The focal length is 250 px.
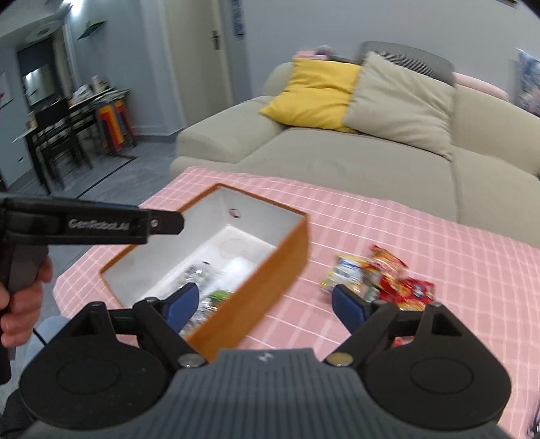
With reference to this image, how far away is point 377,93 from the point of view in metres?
0.815

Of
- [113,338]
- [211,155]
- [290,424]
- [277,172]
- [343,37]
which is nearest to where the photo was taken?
[290,424]

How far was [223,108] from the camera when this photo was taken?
276.0 centimetres

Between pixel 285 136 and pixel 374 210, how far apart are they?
0.536 m

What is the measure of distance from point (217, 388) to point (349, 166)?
0.752 meters

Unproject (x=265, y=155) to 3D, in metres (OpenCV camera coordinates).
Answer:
(-0.007, -0.251, 0.847)

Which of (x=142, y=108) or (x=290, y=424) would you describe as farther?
(x=142, y=108)

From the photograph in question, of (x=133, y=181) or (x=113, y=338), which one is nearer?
(x=113, y=338)

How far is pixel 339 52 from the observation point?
110.6 centimetres

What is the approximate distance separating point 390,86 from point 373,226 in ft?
2.199

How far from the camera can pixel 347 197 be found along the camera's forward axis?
1.999ft

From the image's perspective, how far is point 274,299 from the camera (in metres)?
0.388

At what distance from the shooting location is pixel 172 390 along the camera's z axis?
0.043 m

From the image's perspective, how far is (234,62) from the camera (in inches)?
96.88

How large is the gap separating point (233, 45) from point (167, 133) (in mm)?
1296

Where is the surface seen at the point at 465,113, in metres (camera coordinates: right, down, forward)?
(0.882, -0.507, 0.771)

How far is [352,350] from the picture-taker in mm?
61

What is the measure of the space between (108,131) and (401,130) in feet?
8.397

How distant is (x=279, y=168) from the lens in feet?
2.511

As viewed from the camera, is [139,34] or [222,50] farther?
[222,50]

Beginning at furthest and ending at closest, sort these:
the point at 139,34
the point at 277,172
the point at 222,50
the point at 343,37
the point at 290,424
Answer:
the point at 222,50, the point at 139,34, the point at 343,37, the point at 277,172, the point at 290,424

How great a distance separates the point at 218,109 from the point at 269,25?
1627mm

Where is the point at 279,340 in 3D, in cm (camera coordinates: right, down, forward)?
(1.9, 16.9, 35.4)
